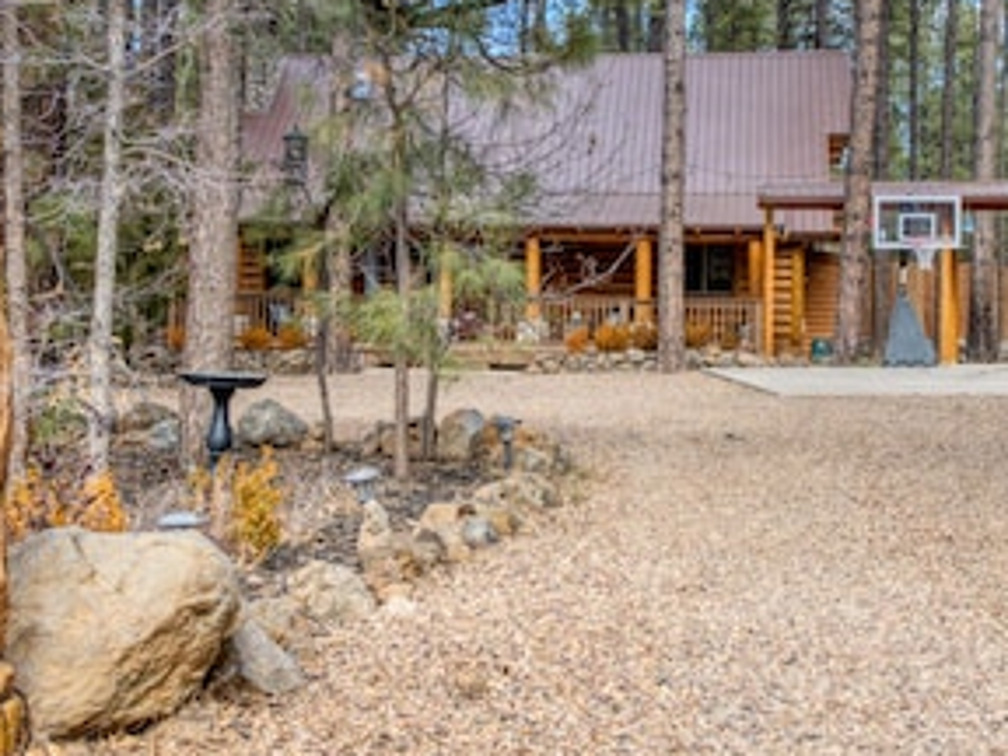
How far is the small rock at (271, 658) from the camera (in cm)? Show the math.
Endpoints: (235, 624), (301, 688)
Actual size ≈ 27.2 cm
Size in the image = sqrt((301 - 235)^2 + (688 - 624)^2) = 92 px
Focal length ≈ 1310 px
Distance = focal length * actual size / size in the image = 1310 * 27.2 / 92 = 387.3 cm
